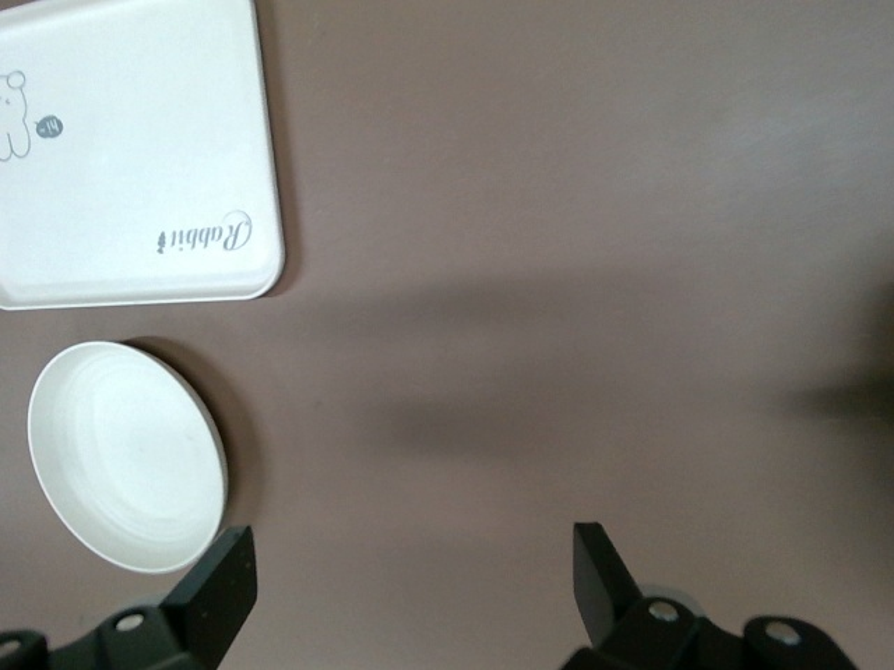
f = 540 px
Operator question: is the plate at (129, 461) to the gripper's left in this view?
Yes.
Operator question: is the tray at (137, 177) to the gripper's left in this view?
Yes.
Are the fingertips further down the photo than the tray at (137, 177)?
Yes.
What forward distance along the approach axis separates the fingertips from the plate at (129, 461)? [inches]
Roughly 11.2 inches.
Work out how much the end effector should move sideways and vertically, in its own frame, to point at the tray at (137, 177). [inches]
Left 8.6 inches; up 5.9 inches.
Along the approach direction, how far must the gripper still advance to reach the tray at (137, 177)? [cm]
Roughly 25.3 centimeters.
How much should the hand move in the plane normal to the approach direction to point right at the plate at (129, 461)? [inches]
Left 10.2 inches; down 3.1 inches.
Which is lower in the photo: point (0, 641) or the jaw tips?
Point (0, 641).
